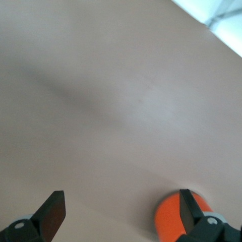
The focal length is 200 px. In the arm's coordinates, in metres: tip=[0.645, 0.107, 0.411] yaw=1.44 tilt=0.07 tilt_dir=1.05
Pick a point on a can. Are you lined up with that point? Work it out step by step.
Can: pixel (172, 221)
Going straight down, the gripper lands at: (121, 122)
Offset right in the image ≈ 0.129 m
Offset up in the image ≈ -0.256 m
Image right, in the arm's axes = (cos(yaw), sin(yaw)) = (cos(1.44), sin(1.44)) = (0.130, 0.991)
Image up, in the arm's axes = (-sin(yaw), cos(yaw)) = (-0.991, 0.130)
Move = offset right × image right + offset up × image up = 0.129 × (0.130, 0.991) + (-0.256) × (-0.991, 0.130) = (0.270, 0.095) m
Target = tip + move = (0.645, 0.107) + (0.270, 0.095) = (0.915, 0.202) m
Length of the move = √(0.270² + 0.095²) = 0.286 m
Lined up (within 0.02 m)? 0.286 ≥ 0.02, so no
